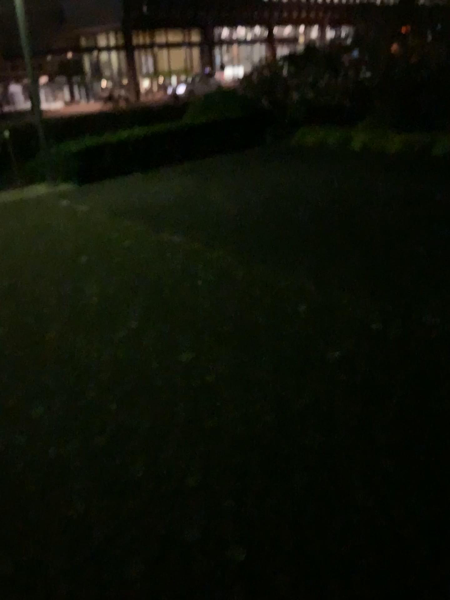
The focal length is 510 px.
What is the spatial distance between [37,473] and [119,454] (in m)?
0.38

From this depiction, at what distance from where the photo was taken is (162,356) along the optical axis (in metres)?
3.18

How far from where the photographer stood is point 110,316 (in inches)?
147

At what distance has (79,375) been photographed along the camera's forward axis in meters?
3.05

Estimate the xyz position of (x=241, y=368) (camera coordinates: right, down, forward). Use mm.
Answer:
(103, 441, 3006)

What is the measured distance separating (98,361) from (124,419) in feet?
2.09

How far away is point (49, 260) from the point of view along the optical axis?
498cm

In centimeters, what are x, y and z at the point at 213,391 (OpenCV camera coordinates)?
(-6, 54, 282)

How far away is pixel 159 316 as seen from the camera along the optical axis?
368 cm

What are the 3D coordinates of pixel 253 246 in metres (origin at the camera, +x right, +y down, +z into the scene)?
(0.28, -0.46, 4.90)

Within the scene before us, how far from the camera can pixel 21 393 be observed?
115 inches

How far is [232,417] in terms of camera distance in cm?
261

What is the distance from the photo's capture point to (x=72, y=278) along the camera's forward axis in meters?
4.45

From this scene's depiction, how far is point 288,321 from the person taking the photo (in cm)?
348

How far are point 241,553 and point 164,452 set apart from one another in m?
0.66
